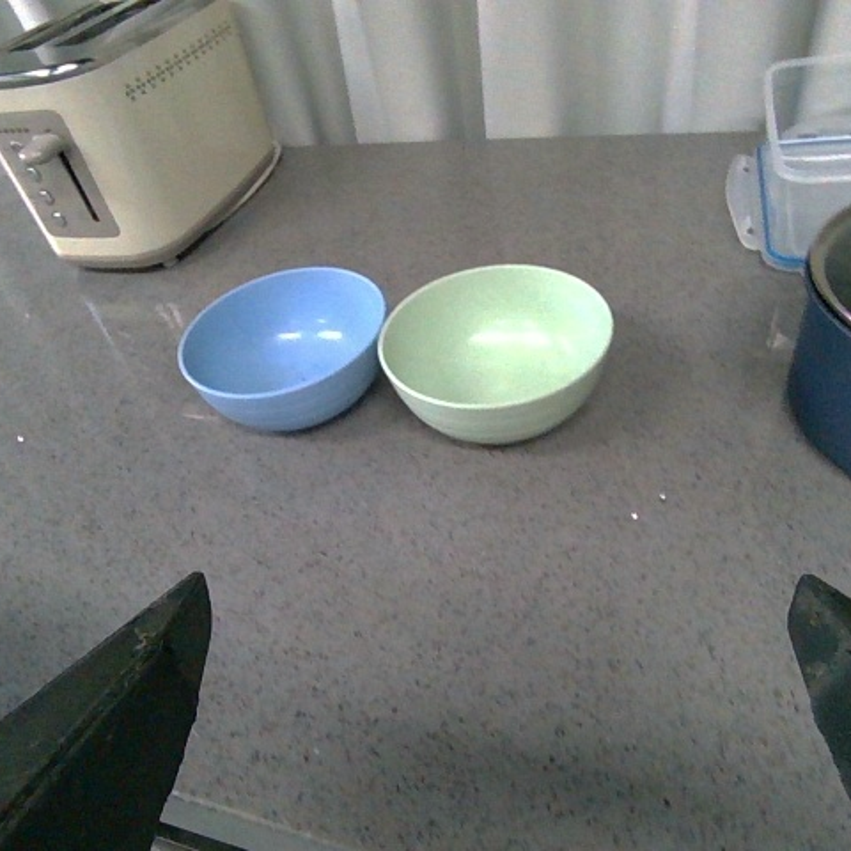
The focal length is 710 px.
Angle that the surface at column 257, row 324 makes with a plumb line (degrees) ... 35
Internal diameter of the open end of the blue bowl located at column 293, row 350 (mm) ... 129
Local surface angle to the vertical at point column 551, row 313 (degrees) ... 21
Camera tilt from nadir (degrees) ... 47
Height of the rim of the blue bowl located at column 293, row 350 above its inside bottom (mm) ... 50
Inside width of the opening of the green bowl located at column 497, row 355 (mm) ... 129
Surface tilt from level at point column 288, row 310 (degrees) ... 55
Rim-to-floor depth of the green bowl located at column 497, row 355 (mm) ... 54
